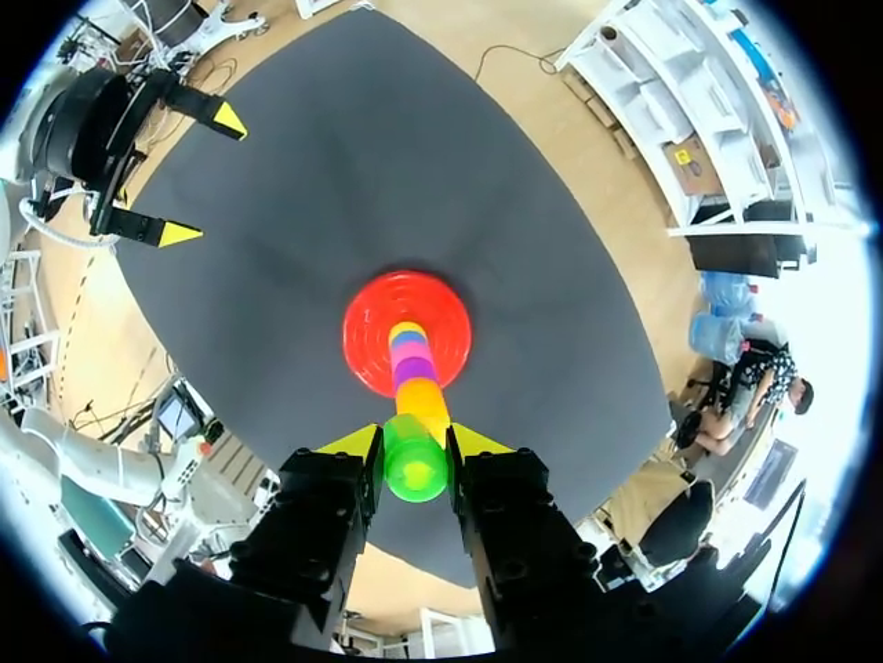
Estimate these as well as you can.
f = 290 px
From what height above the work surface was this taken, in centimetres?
Approx. 39 cm

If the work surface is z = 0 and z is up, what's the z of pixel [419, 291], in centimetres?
Approx. 2 cm

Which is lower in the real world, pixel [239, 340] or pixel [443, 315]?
Pixel [239, 340]

